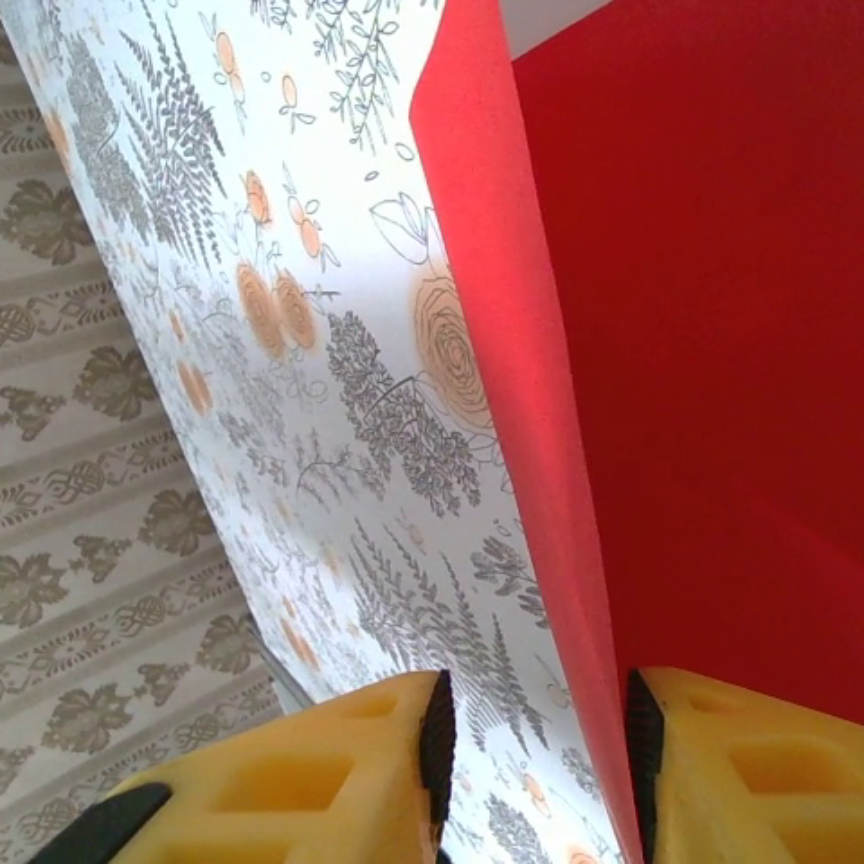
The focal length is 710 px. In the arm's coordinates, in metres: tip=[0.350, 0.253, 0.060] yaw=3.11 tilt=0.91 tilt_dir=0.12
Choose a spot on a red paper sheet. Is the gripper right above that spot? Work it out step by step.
Red paper sheet: pixel (717, 161)
Where the gripper would land: (739, 559)
Error right in the image ≈ -0.014 m
Error up in the image ≈ 0.061 m
Image right, in the arm's axes = (cos(yaw), sin(yaw)) = (cos(3.11), sin(3.11)) = (-1.000, 0.032)
Image up, in the arm's axes = (-sin(yaw), cos(yaw)) = (-0.032, -1.000)
Move = error right × image right + error up × image up = -0.014 × (-1.000, 0.032) + 0.061 × (-0.032, -1.000) = (0.012, -0.061) m
New position = tip + move = (0.350, 0.253) + (0.012, -0.061) = (0.362, 0.192) m
Distance to move = √(0.012² + (-0.061)²) = 0.062 m
Lined up (within 0.02 m)? 0.062 ≥ 0.02, so no
